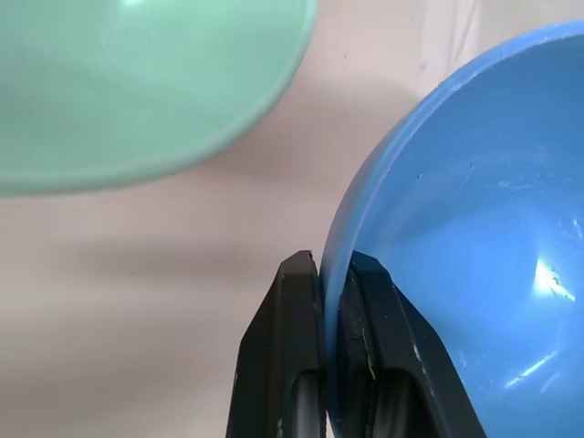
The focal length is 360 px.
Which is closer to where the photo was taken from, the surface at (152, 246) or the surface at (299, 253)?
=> The surface at (299, 253).
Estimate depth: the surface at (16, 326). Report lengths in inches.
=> 4.6 inches.
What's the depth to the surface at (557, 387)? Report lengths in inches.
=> 5.2 inches.
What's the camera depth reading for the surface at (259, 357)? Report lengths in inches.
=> 2.4 inches.
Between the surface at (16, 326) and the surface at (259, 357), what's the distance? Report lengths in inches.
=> 3.9 inches.
